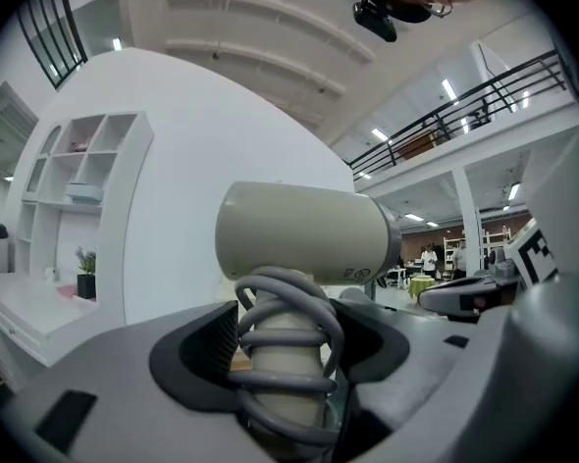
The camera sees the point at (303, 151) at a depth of 125.0 centimeters.
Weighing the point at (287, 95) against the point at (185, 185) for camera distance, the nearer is the point at (185, 185).
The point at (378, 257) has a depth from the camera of 10.5 centimeters.
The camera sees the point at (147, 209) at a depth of 68.1 centimeters.
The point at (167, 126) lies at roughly 75.4 centimeters from the camera.
